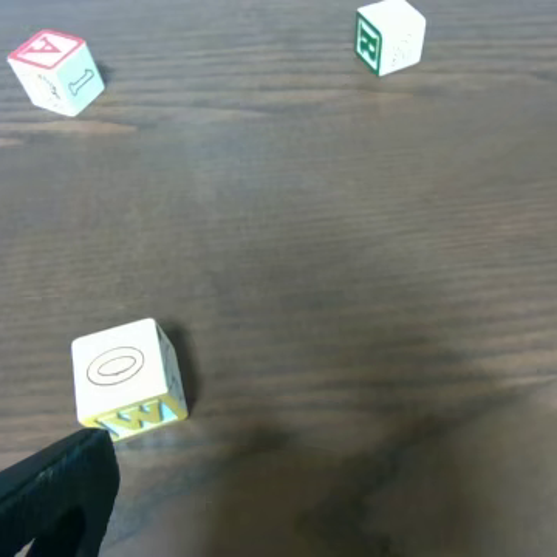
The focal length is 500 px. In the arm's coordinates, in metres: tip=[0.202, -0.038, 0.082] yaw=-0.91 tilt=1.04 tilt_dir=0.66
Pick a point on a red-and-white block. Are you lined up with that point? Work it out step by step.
Red-and-white block: at (51, 62)
Spot straight below the gripper: (334, 526)
Gap right in the image ≈ -0.154 m
Gap up in the image ≈ 0.213 m
Image right, in the arm's axes = (cos(yaw), sin(yaw)) = (cos(-0.91), sin(-0.91)) = (0.614, -0.790)
Image up, in the arm's axes = (-sin(yaw), cos(yaw)) = (0.790, 0.614)
Move = gap right × image right + gap up × image up = -0.154 × (0.614, -0.790) + 0.213 × (0.790, 0.614) = (0.074, 0.252) m
Goal = tip + move = (0.202, -0.038) + (0.074, 0.252) = (0.276, 0.214) m
Length of the move = √(0.074² + 0.252²) = 0.263 m
Lined up (within 0.02 m)? 0.263 ≥ 0.02, so no
